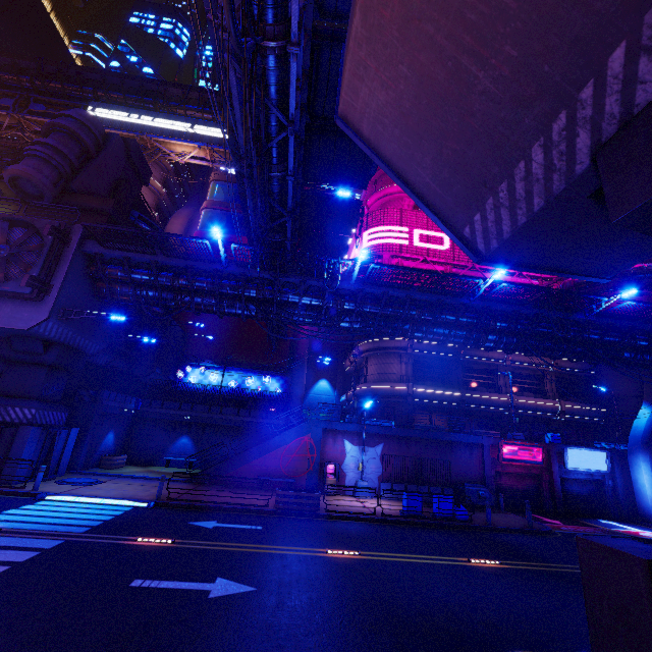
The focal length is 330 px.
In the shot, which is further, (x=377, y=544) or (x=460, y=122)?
(x=377, y=544)

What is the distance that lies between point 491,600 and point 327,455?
14912 millimetres

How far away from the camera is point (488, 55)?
4.76 m

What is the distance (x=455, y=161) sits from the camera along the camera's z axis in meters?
6.18

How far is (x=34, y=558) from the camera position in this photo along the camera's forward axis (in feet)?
28.0

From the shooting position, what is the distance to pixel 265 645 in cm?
592

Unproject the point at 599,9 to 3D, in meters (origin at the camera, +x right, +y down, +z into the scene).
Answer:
(3.08, -3.56, 3.67)

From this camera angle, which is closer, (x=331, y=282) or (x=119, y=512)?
(x=119, y=512)

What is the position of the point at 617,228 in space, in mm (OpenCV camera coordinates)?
(5190, -1730, 5797)

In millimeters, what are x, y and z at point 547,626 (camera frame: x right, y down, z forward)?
(5140, 6960, 7562)

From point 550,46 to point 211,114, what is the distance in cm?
5300

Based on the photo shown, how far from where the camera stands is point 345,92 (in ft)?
23.9

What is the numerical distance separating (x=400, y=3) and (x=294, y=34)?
207 inches

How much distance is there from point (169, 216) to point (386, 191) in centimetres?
3699

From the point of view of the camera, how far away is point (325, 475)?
21844 mm

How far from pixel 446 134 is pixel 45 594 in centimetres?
1233

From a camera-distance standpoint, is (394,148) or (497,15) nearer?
(497,15)

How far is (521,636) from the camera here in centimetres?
702

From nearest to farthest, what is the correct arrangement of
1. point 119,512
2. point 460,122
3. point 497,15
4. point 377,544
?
point 497,15
point 460,122
point 377,544
point 119,512

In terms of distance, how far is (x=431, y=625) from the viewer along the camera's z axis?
7.13 m

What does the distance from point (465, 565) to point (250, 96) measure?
1668 cm

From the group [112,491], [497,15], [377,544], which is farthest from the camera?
[112,491]

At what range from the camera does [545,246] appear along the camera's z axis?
645 centimetres
